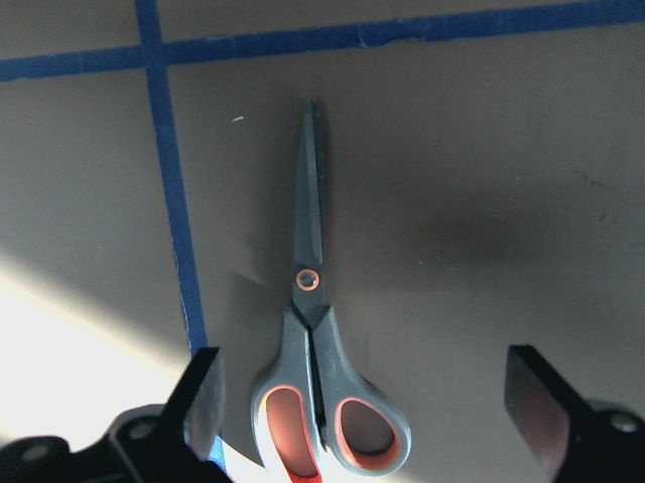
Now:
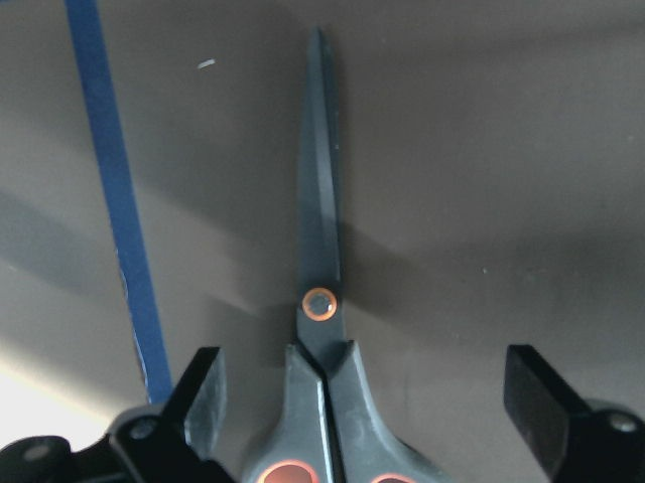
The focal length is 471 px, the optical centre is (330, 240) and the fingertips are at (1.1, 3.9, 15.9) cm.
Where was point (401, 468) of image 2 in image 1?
[360, 393]
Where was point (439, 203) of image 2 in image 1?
[390, 216]
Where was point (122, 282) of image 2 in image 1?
[175, 260]
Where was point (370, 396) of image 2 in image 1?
[340, 343]
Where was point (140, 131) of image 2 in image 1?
[192, 159]
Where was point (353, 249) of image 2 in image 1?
[332, 242]
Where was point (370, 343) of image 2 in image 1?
[342, 306]
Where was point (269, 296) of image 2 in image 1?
[274, 273]
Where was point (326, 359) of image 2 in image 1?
[311, 317]
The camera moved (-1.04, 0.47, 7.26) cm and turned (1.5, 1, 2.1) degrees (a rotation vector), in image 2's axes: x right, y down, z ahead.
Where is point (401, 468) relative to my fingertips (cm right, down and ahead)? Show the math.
Same point in image 1: (360, 393)
Lens distortion: small
With the camera's turn undone = (360, 393) rotated by (-1.5, -1, -2.1) degrees = (358, 406)
Shift in y = 406 - 468 = -62 px
Pixels from centre = 406 - 240 = 166 px
Depth = (focal length * move down - pixels from centre * move ahead) / shift = (471 * 0.47 - 166 * 7.26) / (-62) = (221.37 - 1205.16) / (-62) = -983.79 / (-62) = 15.9 cm
Right of the camera = (x - centre x) * depth / focal length = (401 - 330) * 15.9 / 471 = 2.4 cm
Down from the camera = (y - centre y) * depth / focal length = (468 - 240) * 15.9 / 471 = 7.7 cm
From the fingertips = (right, down, depth) - fingertips = (2.4, 7.7, 15.9) - (1.1, 3.9, 15.9) = (1.3, 3.8, 0.0) cm
Between the fingers? no
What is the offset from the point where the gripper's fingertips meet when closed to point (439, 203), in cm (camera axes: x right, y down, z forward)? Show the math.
Same point in image 1: (390, 216)
Lens distortion: small
With the camera's turn undone = (390, 216) rotated by (-1.5, -1, -2.1) degrees = (381, 226)
Shift in x = 381 - 439 = -58 px
Pixels from centre = 381 - 330 = 51 px
Depth = (focal length * move right - pixels from centre * move ahead) / shift = (471 * (-1.04) - 51 * 7.26) / (-58) = (-489.84 - 370.26) / (-58) = -860.1 / (-58) = 14.8 cm
Right of the camera = (x - centre x) * depth / focal length = (439 - 330) * 14.8 / 471 = 3.4 cm
Down from the camera = (y - centre y) * depth / focal length = (203 - 240) * 14.8 / 471 = -1.2 cm
From the fingertips = (right, down, depth) - fingertips = (3.4, -1.2, 14.8) - (1.1, 3.9, 15.9) = (2.3, -5.1, -1.1) cm
Between the fingers? no
